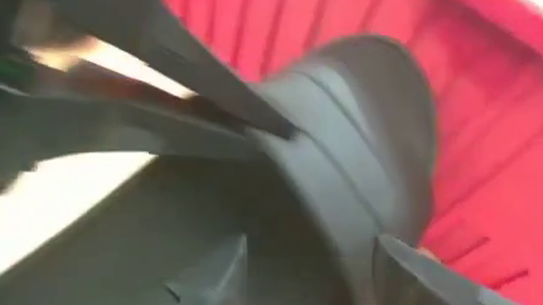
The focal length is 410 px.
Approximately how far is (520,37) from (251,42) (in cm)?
19.7

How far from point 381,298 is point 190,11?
0.326 metres

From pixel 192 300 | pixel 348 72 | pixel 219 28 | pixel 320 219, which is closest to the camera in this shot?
pixel 192 300

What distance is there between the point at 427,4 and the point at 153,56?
164 millimetres

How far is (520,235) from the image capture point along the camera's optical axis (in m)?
0.249

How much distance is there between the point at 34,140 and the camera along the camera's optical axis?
0.102 metres

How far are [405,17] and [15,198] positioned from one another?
0.267 m

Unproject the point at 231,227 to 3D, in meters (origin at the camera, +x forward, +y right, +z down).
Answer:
(0.144, -0.014, 0.027)

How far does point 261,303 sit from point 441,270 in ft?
0.314

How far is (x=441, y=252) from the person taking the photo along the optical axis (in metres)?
0.305

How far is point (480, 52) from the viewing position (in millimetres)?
209

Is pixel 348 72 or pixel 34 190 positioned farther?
pixel 34 190

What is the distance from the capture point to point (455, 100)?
0.761ft

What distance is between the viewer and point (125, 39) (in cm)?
10.1

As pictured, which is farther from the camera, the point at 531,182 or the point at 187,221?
the point at 531,182

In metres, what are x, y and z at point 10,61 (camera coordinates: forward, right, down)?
(0.101, -0.063, -0.022)

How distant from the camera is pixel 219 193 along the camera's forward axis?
144 millimetres

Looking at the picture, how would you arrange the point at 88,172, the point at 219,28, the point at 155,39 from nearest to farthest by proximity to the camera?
1. the point at 155,39
2. the point at 88,172
3. the point at 219,28

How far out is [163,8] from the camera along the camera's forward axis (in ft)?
0.340

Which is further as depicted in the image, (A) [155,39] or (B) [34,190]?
(B) [34,190]

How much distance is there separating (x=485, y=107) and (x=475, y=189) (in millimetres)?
59

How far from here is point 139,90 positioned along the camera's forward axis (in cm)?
11.6

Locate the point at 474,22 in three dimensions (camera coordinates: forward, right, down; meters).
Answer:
(0.203, 0.100, -0.064)
